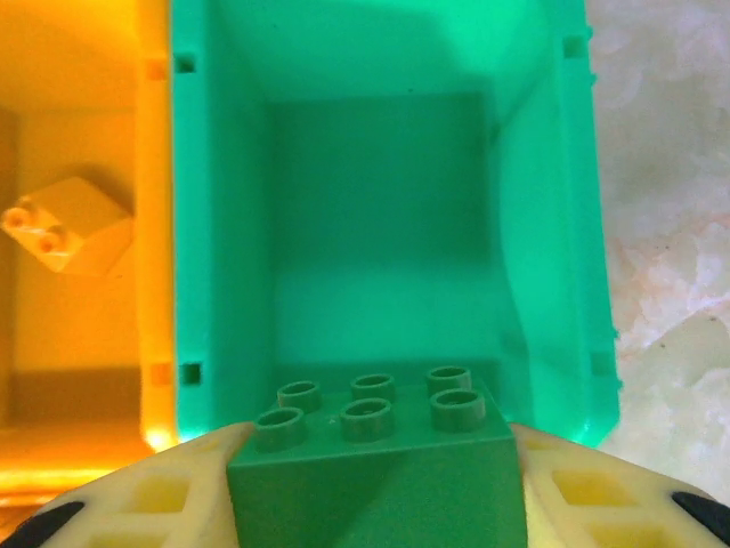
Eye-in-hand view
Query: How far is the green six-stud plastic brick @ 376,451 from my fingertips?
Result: Close to 2.9 centimetres.
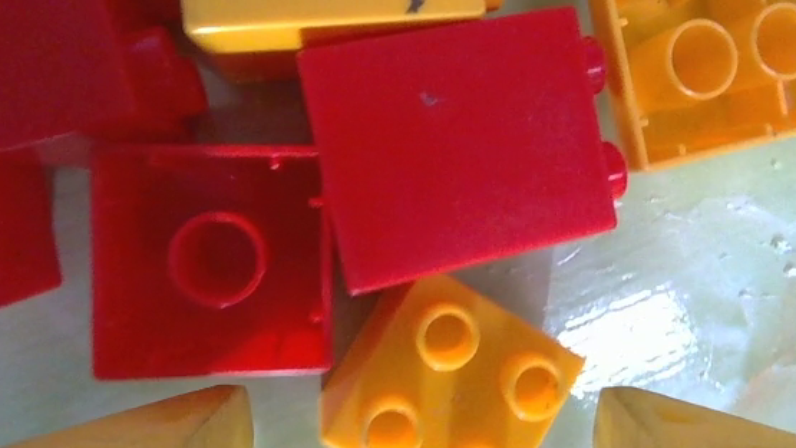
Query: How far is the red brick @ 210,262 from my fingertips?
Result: Close to 4.0 centimetres.
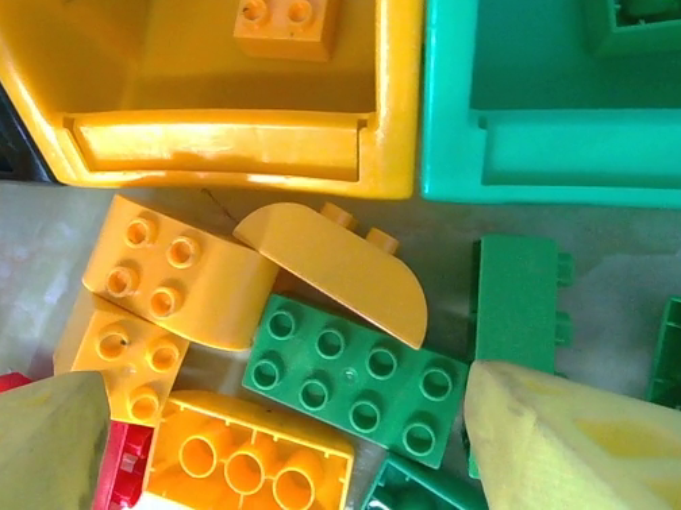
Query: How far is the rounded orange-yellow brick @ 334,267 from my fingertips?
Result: Close to 6.2 centimetres.
